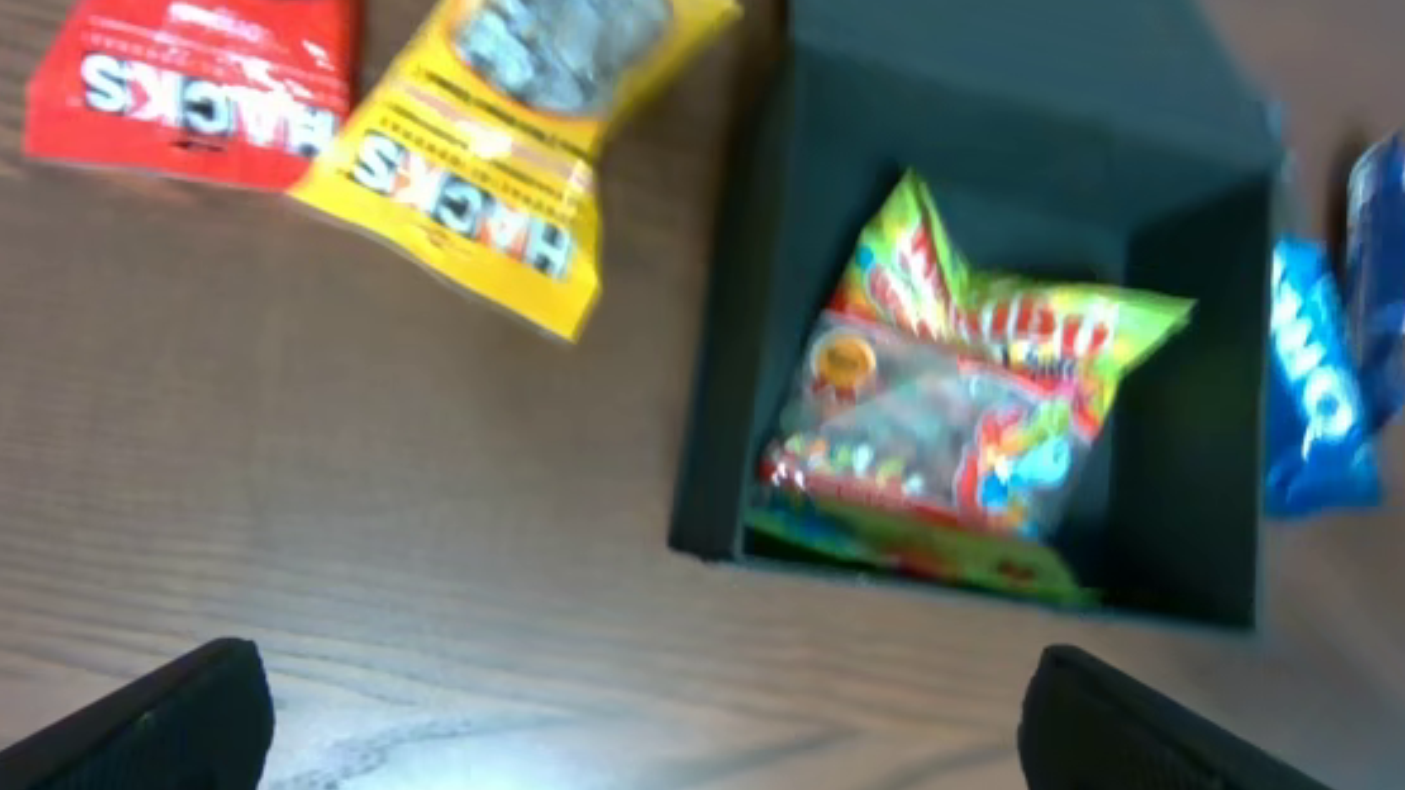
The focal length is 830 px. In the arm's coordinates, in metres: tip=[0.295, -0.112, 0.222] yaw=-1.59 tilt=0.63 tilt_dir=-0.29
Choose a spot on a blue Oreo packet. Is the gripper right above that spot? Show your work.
Blue Oreo packet: pixel (1322, 474)
Spot straight below the gripper: (519, 569)
Gap right in the picture ~ 0.341 m
Gap up in the picture ~ 0.042 m
Picture right, in the arm's axes = (cos(yaw), sin(yaw)) = (cos(-1.59), sin(-1.59)) = (-0.019, -1.000)
Picture up, in the arm's axes = (-sin(yaw), cos(yaw)) = (1.000, -0.019)
Move = gap right * picture right + gap up * picture up = 0.341 * (-0.019, -1.000) + 0.042 * (1.000, -0.019) = (0.036, -0.342) m
Target = tip + move = (0.295, -0.112) + (0.036, -0.342) = (0.331, -0.454) m
Length of the move = sqrt(0.036**2 + (-0.342)**2) = 0.344 m
Lined up (within 0.02 m)? 0.344 >= 0.02, so no
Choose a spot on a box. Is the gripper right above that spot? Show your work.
Box: pixel (1006, 64)
Spot straight below the gripper: (519, 569)
Gap right in the picture ~ 0.163 m
Gap up in the picture ~ 0.184 m
Picture right, in the arm's axes = (cos(yaw), sin(yaw)) = (cos(-1.59), sin(-1.59)) = (-0.019, -1.000)
Picture up, in the arm's axes = (-sin(yaw), cos(yaw)) = (1.000, -0.019)
Move = gap right * picture right + gap up * picture up = 0.163 * (-0.019, -1.000) + 0.184 * (1.000, -0.019) = (0.181, -0.166) m
Target = tip + move = (0.295, -0.112) + (0.181, -0.166) = (0.476, -0.278) m
Length of the move = sqrt(0.181**2 + (-0.166)**2) = 0.246 m
Lined up (within 0.02 m)? 0.246 >= 0.02, so no
